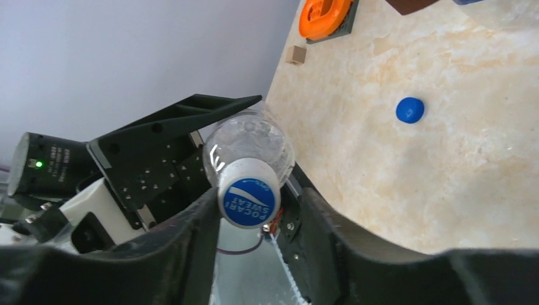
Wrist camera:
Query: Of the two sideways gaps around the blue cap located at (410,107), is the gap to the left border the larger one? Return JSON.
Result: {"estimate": "yes"}
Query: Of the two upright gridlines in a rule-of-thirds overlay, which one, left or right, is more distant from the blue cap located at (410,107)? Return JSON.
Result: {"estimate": "left"}
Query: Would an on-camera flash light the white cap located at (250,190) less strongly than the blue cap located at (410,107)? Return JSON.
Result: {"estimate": "no"}
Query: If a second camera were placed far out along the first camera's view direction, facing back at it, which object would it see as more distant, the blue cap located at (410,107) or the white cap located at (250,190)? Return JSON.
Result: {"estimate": "the white cap"}
